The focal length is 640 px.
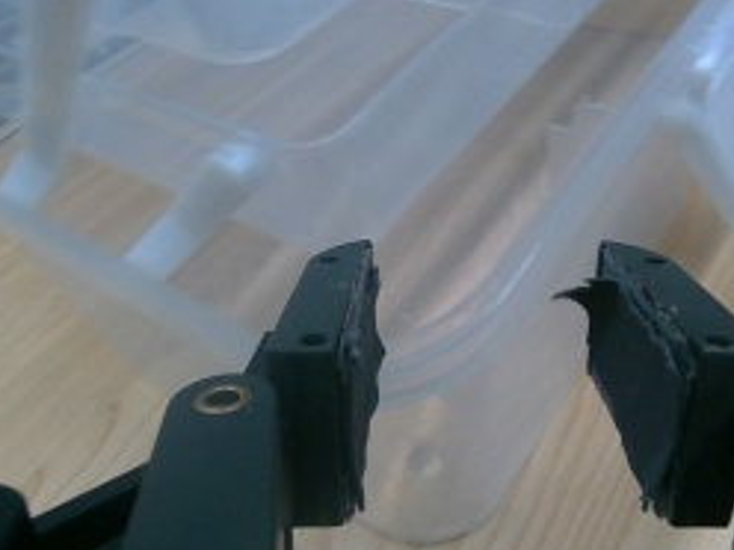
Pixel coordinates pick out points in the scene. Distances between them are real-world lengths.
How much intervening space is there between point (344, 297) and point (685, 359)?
4.6 cm

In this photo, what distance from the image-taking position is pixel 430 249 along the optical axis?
0.27 meters

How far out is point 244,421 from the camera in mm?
72

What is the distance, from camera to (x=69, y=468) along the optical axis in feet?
0.78

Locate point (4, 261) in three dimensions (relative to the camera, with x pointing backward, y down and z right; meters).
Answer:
(-0.331, -0.006, -0.174)

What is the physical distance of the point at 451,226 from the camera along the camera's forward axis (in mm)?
281

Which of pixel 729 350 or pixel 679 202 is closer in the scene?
pixel 729 350

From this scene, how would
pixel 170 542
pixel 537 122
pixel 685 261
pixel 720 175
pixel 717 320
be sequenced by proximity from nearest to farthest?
1. pixel 170 542
2. pixel 717 320
3. pixel 720 175
4. pixel 685 261
5. pixel 537 122

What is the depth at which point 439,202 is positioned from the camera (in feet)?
0.96

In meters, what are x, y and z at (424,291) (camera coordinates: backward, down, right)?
(-0.259, 0.007, 0.024)

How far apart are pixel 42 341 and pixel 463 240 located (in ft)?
0.60

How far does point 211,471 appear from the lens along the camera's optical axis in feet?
0.21

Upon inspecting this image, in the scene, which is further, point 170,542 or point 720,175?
point 720,175

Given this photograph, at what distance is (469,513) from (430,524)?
0.041 feet

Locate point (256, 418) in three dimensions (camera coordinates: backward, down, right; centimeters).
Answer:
(-7.2, 1.6, -1.2)

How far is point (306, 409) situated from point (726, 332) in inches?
2.06

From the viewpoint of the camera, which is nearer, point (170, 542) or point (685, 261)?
point (170, 542)

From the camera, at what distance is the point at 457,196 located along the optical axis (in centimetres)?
29.3

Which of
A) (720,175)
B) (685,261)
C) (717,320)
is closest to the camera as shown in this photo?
(717,320)

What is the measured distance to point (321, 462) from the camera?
8.0 cm

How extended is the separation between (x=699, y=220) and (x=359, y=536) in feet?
0.60

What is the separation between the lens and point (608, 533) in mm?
179
